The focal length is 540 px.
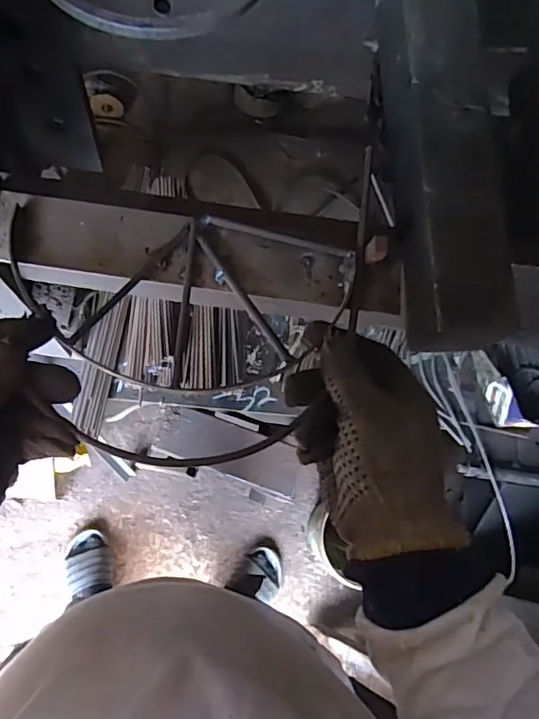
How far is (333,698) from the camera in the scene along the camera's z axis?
1.021 feet

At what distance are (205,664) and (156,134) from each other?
4.767ft

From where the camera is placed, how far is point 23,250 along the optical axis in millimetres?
341

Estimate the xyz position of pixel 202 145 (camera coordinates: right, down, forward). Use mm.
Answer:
(-189, -583, 1497)

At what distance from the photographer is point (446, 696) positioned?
28.9 centimetres

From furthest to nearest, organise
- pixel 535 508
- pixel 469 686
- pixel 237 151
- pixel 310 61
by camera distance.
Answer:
pixel 237 151
pixel 535 508
pixel 310 61
pixel 469 686

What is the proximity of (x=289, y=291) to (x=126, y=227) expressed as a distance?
11.8 cm

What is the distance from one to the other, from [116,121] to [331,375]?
1.392m

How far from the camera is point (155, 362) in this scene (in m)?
0.858

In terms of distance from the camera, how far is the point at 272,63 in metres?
0.592

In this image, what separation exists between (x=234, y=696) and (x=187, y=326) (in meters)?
0.696

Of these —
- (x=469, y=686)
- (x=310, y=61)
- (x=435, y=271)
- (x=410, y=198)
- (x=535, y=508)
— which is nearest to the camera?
(x=469, y=686)

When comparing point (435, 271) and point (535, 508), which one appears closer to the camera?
point (435, 271)

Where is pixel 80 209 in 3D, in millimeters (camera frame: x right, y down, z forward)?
(-128, -101, 358)

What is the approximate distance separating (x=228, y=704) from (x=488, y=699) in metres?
0.133

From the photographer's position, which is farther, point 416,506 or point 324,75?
point 324,75

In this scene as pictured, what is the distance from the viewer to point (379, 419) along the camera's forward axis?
31.1 centimetres

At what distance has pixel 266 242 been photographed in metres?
0.370

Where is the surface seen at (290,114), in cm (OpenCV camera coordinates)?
(4.6, -64.1, 147.4)

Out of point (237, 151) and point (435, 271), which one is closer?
point (435, 271)

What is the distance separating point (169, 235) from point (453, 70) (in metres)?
0.209

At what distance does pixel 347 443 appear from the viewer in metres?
0.311

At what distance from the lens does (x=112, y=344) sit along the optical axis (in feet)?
2.931
